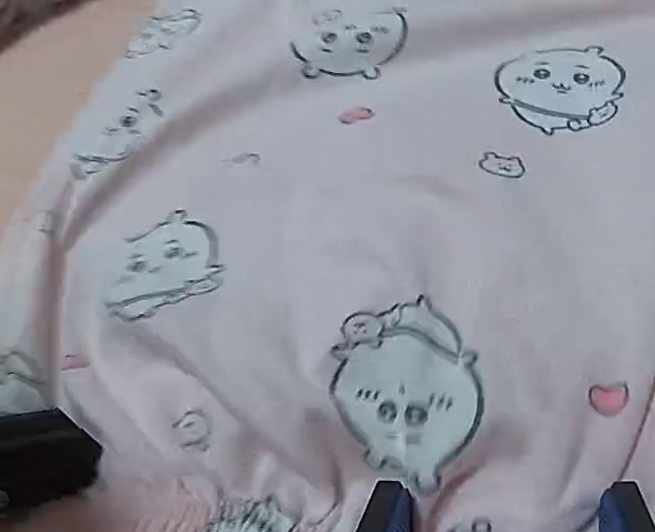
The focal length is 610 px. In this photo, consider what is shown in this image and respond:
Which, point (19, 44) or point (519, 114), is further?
point (19, 44)

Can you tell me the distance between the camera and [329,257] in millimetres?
173

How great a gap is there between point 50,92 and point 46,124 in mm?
34

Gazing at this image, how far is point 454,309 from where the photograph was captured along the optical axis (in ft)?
0.488

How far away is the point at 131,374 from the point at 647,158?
0.164m

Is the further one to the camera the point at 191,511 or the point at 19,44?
the point at 19,44

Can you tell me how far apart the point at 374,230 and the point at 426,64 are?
75 millimetres

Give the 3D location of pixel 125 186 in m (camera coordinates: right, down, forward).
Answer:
(-0.082, -0.033, 0.235)

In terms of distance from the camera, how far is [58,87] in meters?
0.321

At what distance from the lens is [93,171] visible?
252 mm

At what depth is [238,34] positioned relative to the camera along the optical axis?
0.271 metres

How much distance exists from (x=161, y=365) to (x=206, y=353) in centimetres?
1.6

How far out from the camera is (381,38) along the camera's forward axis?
8.98 inches

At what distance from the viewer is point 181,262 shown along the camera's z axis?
0.195 meters

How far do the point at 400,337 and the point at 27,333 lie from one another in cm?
15.1

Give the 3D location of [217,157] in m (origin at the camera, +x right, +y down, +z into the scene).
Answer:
(-0.041, -0.039, 0.219)

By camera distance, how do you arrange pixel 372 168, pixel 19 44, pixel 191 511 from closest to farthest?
pixel 191 511 < pixel 372 168 < pixel 19 44

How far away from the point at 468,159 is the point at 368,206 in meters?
0.032

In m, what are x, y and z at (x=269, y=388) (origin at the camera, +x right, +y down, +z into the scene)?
(-0.016, 0.031, 0.156)

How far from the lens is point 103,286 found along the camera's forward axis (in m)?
0.206

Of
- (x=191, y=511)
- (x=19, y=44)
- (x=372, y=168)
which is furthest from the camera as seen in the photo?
(x=19, y=44)

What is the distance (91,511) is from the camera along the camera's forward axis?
0.160m

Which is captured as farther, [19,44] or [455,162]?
[19,44]
